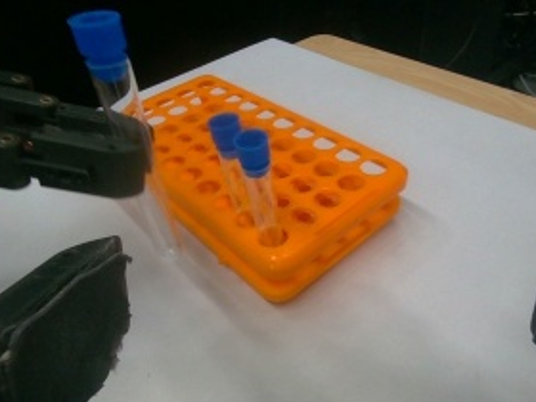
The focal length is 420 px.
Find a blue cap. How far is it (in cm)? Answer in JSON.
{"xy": [96, 27], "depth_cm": 13.2}
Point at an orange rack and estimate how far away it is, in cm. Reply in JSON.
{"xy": [339, 182], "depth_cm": 27.4}
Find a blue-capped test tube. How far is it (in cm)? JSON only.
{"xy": [251, 144], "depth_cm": 19.3}
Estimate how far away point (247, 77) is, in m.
0.509
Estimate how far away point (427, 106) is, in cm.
42.2
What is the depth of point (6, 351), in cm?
5.5
